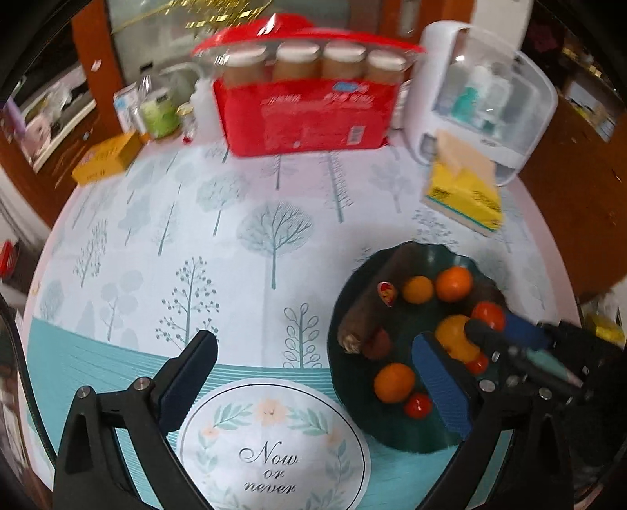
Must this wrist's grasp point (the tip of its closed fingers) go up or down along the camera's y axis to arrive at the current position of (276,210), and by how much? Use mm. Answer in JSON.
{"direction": "up", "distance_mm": 109}

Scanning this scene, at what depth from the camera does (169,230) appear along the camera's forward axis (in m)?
0.298

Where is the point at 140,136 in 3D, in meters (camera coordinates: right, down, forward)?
(-0.395, -0.298, 0.389)

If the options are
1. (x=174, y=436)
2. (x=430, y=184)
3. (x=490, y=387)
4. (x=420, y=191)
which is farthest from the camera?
(x=420, y=191)

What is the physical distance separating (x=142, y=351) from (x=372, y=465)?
0.930ft

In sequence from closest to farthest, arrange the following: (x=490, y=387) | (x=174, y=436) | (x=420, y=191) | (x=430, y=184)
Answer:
(x=490, y=387) < (x=174, y=436) < (x=430, y=184) < (x=420, y=191)

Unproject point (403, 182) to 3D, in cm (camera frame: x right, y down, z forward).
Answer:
(15.1, -13.7, 36.1)

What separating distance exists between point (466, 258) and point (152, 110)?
0.598m

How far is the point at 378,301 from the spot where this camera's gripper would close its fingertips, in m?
0.110

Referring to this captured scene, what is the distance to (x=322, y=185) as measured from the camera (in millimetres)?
345

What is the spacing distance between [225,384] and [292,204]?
0.242 metres

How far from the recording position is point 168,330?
0.234 metres

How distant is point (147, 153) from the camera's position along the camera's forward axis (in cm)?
39.3

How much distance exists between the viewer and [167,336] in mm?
231

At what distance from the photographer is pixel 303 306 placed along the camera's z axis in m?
0.258

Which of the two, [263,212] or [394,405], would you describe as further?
[263,212]

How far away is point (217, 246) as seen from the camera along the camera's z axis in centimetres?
28.8

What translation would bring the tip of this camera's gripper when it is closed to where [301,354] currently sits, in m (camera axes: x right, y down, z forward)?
(-0.011, 0.055, 0.103)

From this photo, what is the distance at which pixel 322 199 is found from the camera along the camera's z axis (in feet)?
1.088

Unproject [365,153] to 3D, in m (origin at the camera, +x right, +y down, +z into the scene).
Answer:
(0.096, -0.202, 0.392)

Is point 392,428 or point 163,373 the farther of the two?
point 392,428

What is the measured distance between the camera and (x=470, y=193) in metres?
0.286

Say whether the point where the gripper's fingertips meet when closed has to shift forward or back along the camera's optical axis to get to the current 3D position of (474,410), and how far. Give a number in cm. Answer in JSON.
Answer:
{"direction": "back", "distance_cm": 7.5}

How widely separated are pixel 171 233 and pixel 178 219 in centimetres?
2.5

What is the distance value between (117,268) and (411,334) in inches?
15.65

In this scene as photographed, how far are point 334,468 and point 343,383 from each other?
96 millimetres
